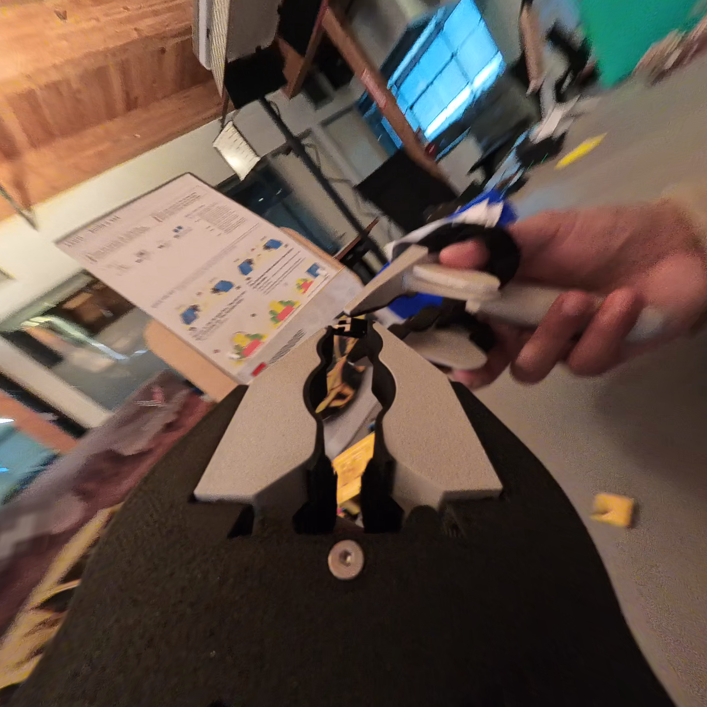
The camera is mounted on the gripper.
Between the grey table at x=573, y=440 and pixel x=81, y=595, the object deeper in the scene is the grey table at x=573, y=440.
The direct distance between the printed instruction sheet at x=199, y=268 and the loose yellow brick at x=611, y=509 works out to 23.7 inches.
The nearer to the camera, of the loose yellow brick at x=611, y=509 and pixel x=166, y=346, is the loose yellow brick at x=611, y=509.
Out of the printed instruction sheet at x=199, y=268 and pixel x=507, y=298, closest to the camera is pixel x=507, y=298.
The camera is separated from pixel x=583, y=145 by 28.0 inches.
From the camera, pixel x=288, y=67 is more distant than pixel x=701, y=345 by 158.7 inches.
